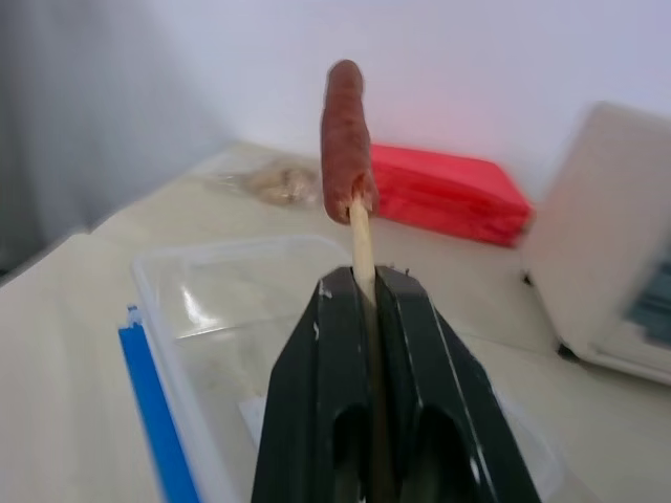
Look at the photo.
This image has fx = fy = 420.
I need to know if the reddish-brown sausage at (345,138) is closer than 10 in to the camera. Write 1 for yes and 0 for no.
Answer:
1
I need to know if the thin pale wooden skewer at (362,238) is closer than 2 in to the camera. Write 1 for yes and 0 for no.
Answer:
0
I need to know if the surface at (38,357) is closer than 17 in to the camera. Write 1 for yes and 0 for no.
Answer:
1
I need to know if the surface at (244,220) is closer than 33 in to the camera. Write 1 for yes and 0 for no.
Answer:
1
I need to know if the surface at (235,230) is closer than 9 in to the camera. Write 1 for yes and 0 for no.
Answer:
0
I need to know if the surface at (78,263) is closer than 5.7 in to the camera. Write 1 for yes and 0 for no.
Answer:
0
